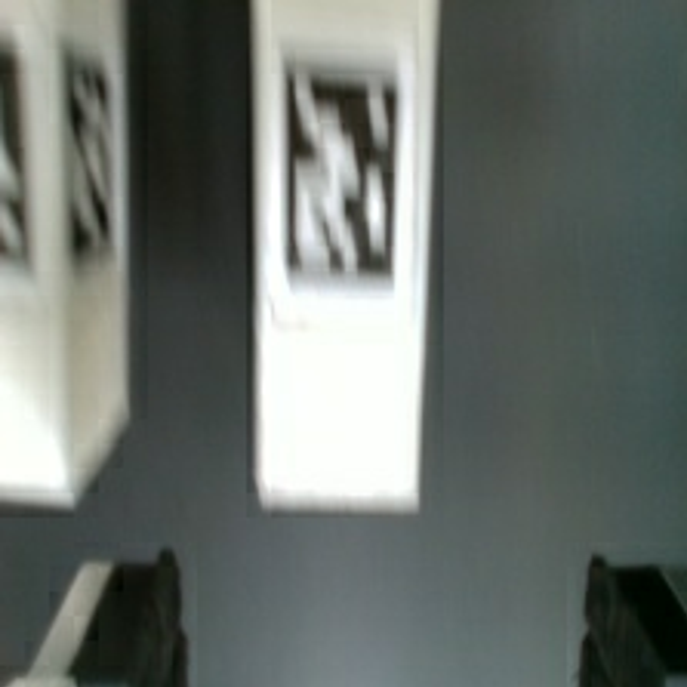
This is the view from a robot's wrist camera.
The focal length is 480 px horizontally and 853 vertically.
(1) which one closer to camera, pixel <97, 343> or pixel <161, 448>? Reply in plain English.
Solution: Pixel <97, 343> is nearer the lens.
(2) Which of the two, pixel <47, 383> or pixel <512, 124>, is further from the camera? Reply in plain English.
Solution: Pixel <512, 124> is deeper.
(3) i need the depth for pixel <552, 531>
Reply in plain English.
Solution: It's about 5.2 in away.
